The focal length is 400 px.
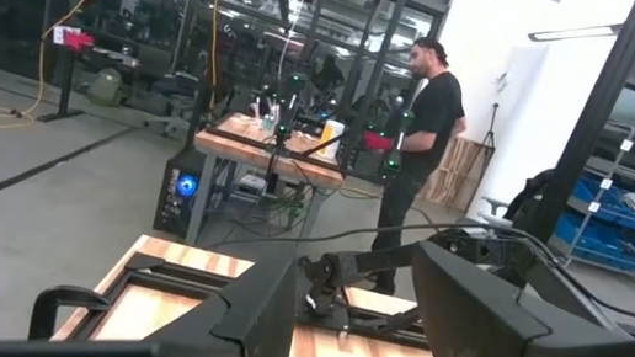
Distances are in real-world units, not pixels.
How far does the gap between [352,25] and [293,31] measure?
2.269 ft

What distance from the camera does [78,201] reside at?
9.041ft

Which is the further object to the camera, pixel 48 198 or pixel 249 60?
pixel 249 60

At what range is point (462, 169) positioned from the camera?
5.130m

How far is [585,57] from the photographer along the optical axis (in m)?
3.895

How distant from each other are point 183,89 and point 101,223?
2.259 meters

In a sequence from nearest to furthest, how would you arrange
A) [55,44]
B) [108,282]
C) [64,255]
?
[108,282] → [64,255] → [55,44]

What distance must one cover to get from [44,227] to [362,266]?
2.344 m

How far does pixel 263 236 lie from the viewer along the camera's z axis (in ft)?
9.107

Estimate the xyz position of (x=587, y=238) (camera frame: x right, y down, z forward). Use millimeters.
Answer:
(3013, 665, 4347)

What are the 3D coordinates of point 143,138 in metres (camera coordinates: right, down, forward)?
(-1.948, -0.447, 4.487)

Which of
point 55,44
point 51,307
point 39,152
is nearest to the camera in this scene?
point 51,307

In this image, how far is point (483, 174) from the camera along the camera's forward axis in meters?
5.066

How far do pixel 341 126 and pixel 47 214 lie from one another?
6.242ft

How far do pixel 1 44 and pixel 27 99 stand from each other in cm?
59.2

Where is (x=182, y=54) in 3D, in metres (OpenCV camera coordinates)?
(-1.460, -1.340, 4.358)

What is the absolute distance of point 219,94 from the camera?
172.73 inches

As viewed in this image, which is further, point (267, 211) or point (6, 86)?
point (6, 86)

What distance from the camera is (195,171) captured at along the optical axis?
2515 mm

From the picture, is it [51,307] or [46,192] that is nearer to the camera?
[51,307]

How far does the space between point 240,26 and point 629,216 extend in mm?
4756

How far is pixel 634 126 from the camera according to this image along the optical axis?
167.36 inches

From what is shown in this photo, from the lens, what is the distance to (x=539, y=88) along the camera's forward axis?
14.563 feet
